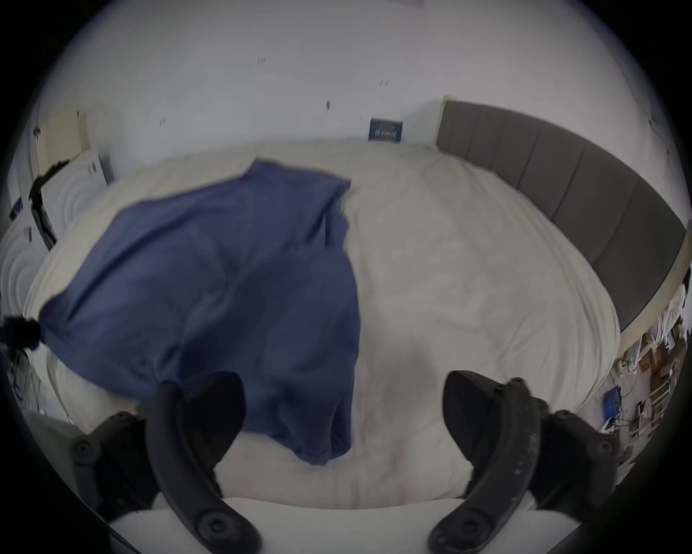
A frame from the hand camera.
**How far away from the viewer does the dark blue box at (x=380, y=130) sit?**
90.7 cm or so.

